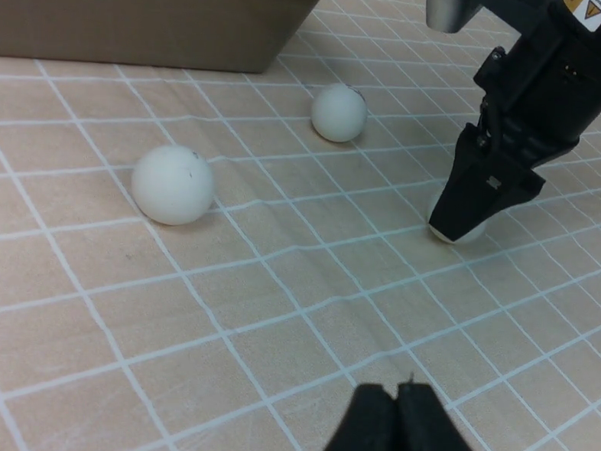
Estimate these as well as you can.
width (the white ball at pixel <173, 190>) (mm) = 38
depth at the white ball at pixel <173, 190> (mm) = 326
